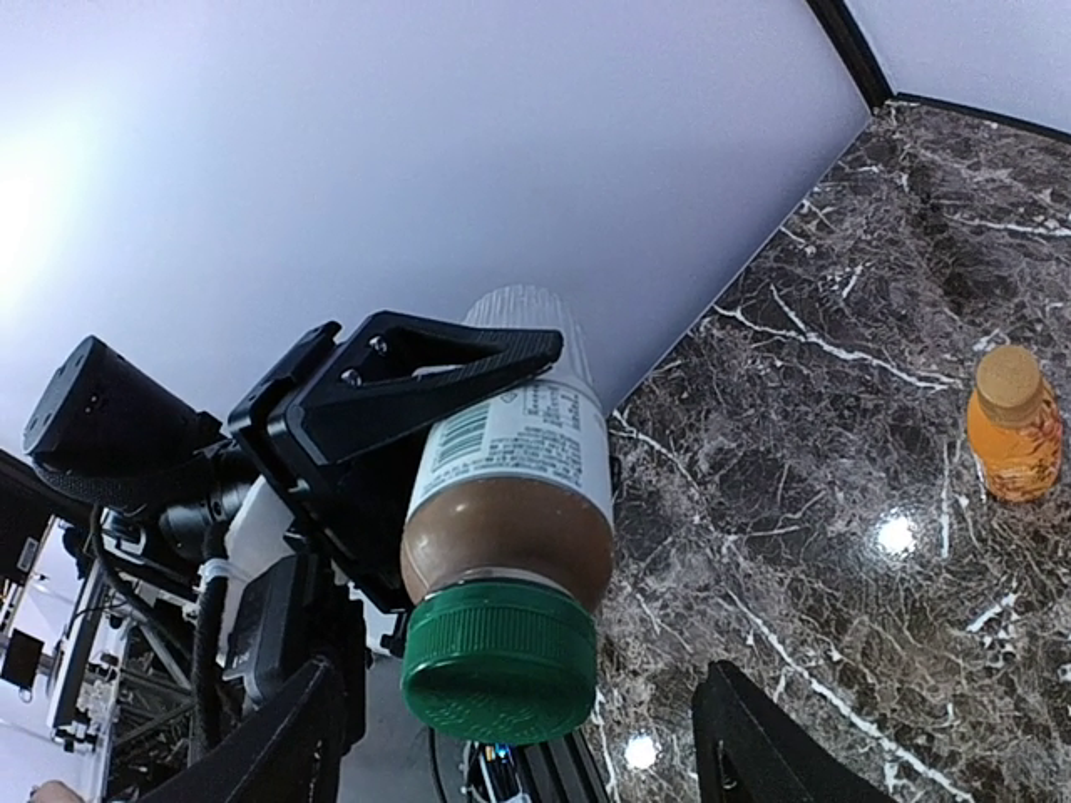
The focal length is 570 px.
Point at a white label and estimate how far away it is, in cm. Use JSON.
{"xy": [541, 430], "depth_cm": 14.2}
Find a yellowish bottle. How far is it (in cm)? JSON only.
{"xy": [1013, 417], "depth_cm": 22.4}
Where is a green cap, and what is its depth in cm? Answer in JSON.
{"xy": [499, 651], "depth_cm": 9.6}
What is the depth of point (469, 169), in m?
0.505
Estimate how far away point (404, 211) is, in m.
0.508
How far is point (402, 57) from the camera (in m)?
0.436
